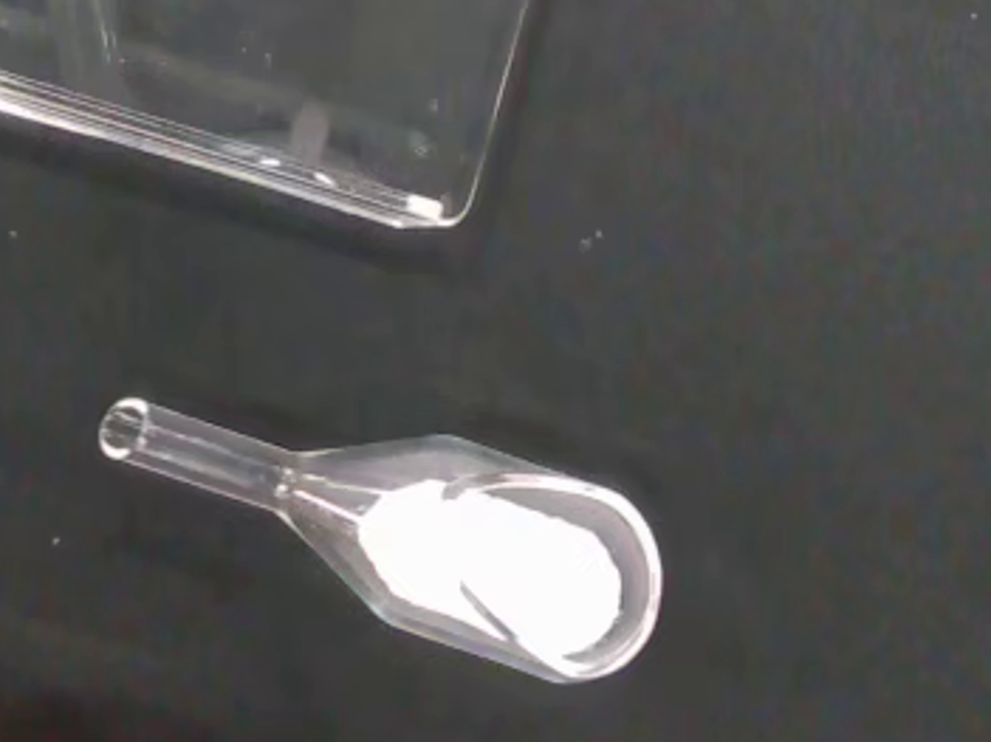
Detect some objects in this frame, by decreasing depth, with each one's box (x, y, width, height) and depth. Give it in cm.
white powder: [359, 480, 262, 177], 32.0 cm
clear glass weighing funnel: [99, 401, 562, 282], 31.9 cm

